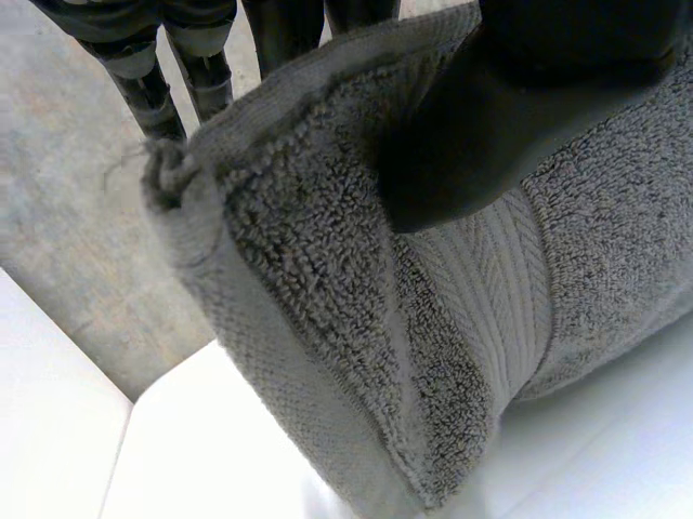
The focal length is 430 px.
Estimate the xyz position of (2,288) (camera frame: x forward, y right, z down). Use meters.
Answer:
(0.561, -0.459, 0.033)

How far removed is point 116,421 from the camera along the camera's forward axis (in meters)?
0.588

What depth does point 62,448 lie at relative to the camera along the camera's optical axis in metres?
0.459

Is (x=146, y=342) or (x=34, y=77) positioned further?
(x=146, y=342)

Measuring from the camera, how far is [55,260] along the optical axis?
612 millimetres

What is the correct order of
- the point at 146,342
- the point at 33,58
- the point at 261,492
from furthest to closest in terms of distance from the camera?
the point at 146,342, the point at 33,58, the point at 261,492

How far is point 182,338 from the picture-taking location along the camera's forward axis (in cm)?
69.3

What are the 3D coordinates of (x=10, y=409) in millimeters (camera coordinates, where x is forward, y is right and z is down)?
(433, -346, 151)

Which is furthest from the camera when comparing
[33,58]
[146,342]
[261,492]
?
[146,342]

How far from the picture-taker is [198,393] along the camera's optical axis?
1.830ft

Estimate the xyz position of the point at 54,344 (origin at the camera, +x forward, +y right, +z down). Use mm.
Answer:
(582, -404, 113)

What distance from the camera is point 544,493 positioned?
23.3cm

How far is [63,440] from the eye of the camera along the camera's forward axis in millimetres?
468

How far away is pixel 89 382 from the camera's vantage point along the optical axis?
1.946 feet

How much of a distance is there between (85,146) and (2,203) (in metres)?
0.133

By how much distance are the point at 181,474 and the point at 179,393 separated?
18.7 cm

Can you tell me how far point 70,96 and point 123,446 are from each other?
476 mm

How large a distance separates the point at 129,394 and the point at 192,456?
30.0 centimetres

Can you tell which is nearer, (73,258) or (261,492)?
(261,492)

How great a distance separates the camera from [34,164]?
577 mm

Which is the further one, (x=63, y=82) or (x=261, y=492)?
(x=63, y=82)

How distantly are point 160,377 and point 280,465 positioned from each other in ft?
1.335

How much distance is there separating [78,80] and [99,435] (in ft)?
1.546
